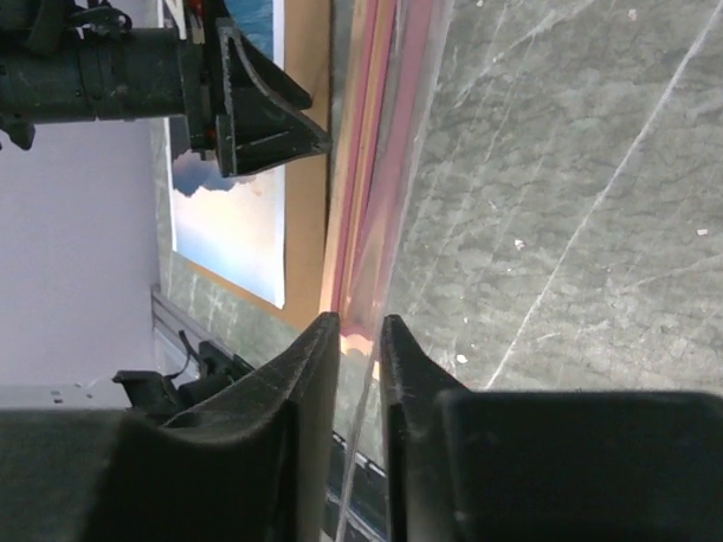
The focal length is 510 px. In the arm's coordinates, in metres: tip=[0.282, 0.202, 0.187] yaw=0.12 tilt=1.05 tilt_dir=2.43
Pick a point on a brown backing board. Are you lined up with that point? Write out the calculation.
Brown backing board: pixel (309, 73)
Spot straight below the gripper: (632, 255)
Error right in the image ≈ -0.273 m
Error up in the image ≈ 0.122 m
Image right, in the arm's axes = (cos(yaw), sin(yaw)) = (cos(0.12), sin(0.12)) = (0.993, 0.120)
Image up, in the arm's axes = (-sin(yaw), cos(yaw)) = (-0.120, 0.993)
Move = error right × image right + error up × image up = -0.273 × (0.993, 0.120) + 0.122 × (-0.120, 0.993) = (-0.286, 0.088) m
Target = tip + move = (0.282, 0.202) + (-0.286, 0.088) = (-0.004, 0.290) m
Length of the move = √((-0.286)² + 0.088²) = 0.299 m
Lined up (within 0.02 m)? 0.299 ≥ 0.02, so no
